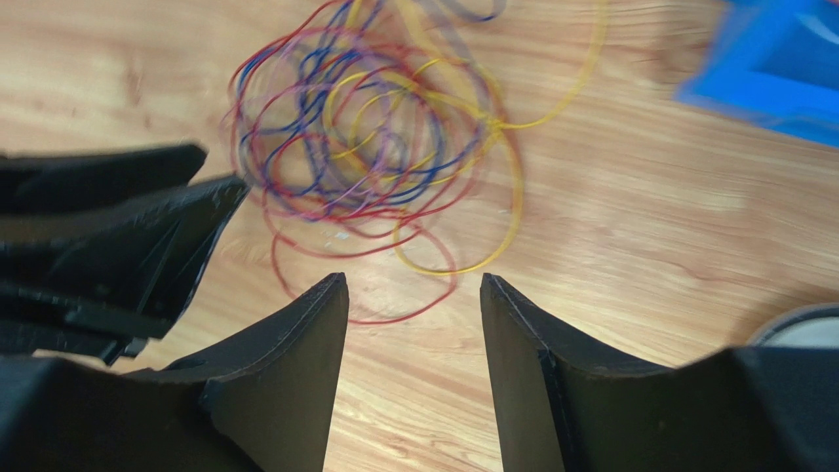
1. State the lateral offset of the blue bin at pixel (767, 80) with respect to the gripper tips. [metres]
About 0.150 m to the right, I think.
2. How far in the gripper's pointing direction does the blue bin at pixel (767, 80) lie beyond the fingertips in metres?
I'd say 0.082 m.
